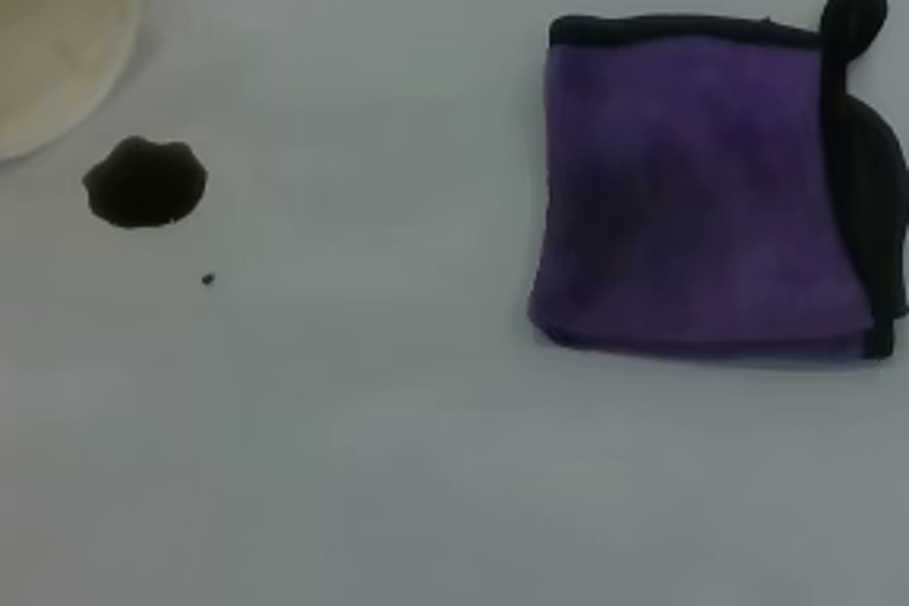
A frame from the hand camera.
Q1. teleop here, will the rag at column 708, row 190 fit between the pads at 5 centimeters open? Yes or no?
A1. no

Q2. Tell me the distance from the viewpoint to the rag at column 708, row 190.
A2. The rag at column 708, row 190 lies at roughly 58.5 centimeters from the camera.

